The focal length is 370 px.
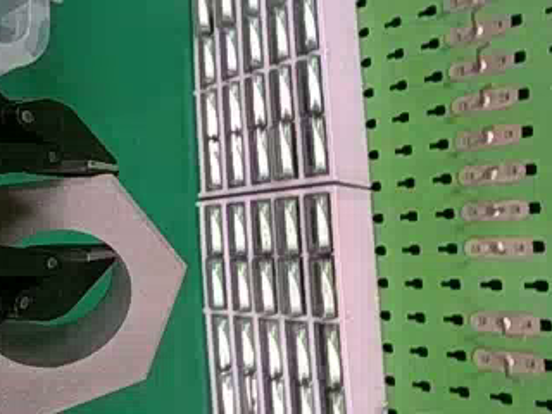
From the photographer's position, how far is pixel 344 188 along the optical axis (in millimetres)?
487

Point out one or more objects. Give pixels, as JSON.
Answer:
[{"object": "gray hex nut", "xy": [157, 285]}]

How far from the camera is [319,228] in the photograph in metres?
0.46

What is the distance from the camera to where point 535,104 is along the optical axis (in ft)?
1.59

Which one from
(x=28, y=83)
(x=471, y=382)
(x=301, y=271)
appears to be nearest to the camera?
(x=28, y=83)

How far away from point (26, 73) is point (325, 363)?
46.4 cm

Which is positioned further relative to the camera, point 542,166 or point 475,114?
point 475,114

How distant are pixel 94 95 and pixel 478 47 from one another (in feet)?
1.67

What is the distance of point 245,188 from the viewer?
0.52 m

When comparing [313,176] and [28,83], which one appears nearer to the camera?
[28,83]

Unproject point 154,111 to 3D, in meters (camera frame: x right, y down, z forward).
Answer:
(-0.168, -0.132, 0.510)

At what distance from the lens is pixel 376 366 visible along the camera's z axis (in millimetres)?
546

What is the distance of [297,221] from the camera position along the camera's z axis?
0.47 meters

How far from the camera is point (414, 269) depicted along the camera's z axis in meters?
0.56

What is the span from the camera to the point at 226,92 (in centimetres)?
54.5

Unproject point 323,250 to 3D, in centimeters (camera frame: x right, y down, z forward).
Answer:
(5.7, 5.4, 45.7)

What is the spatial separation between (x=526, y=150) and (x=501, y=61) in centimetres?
12.6

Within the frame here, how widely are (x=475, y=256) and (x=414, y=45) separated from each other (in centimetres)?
31.9
